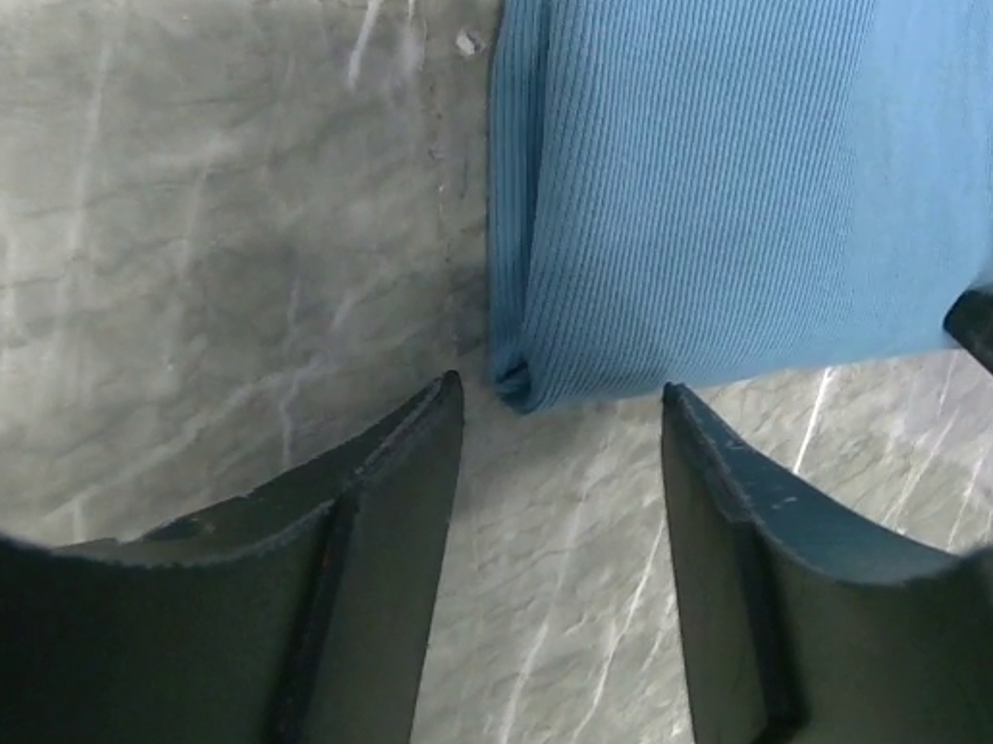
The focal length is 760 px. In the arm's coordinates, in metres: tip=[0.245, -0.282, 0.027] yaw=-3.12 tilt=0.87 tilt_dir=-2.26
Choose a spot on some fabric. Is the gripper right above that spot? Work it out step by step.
Fabric: pixel (760, 62)
Spot straight below the gripper: (549, 392)
Gap right in the image ≈ 0.046 m
Gap up in the image ≈ 0.065 m
Image right, in the arm's axes = (cos(yaw), sin(yaw)) = (cos(-3.12), sin(-3.12)) = (-1.000, -0.022)
Image up, in the arm's axes = (-sin(yaw), cos(yaw)) = (0.022, -1.000)
Move = gap right × image right + gap up × image up = 0.046 × (-1.000, -0.022) + 0.065 × (0.022, -1.000) = (-0.045, -0.066) m
Target = tip + move = (0.245, -0.282) + (-0.045, -0.066) = (0.200, -0.348) m
Distance to move = √((-0.045)² + (-0.066)²) = 0.080 m
Lined up (within 0.02 m)? 0.080 ≥ 0.02, so no
